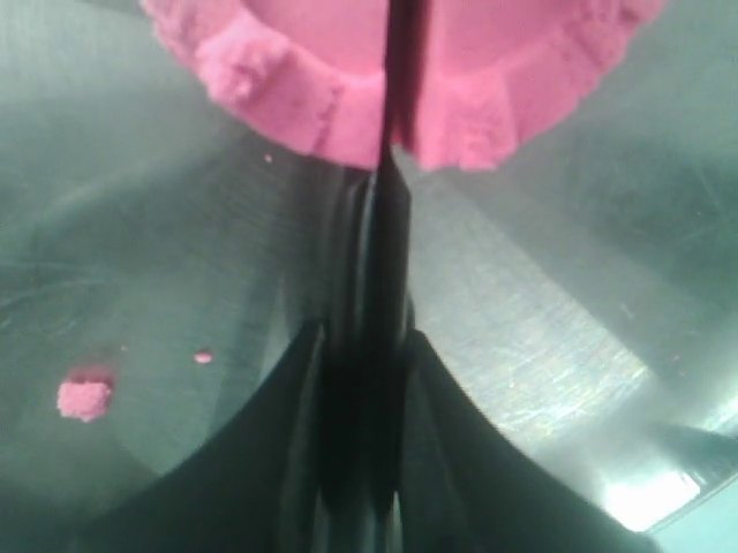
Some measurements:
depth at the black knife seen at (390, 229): 10 centimetres
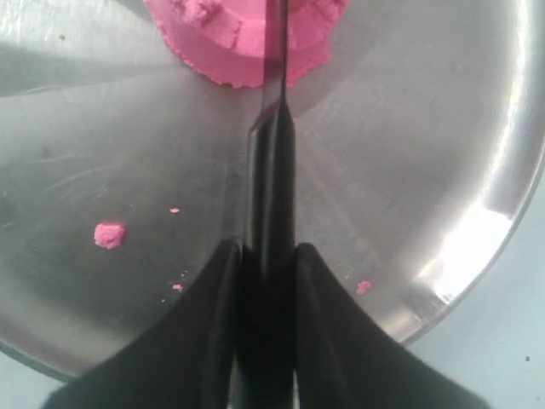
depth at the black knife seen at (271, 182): 11 centimetres
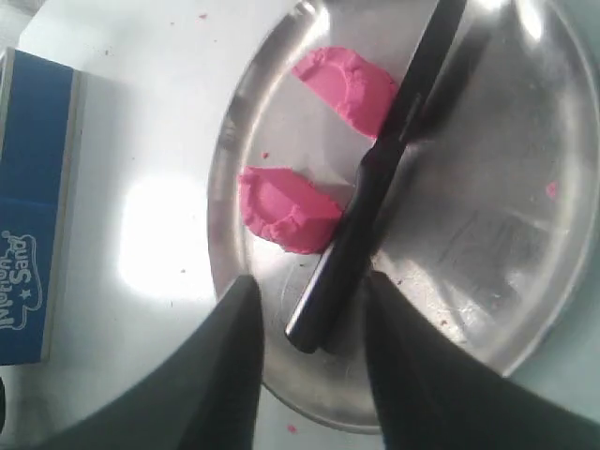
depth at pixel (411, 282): 23 centimetres
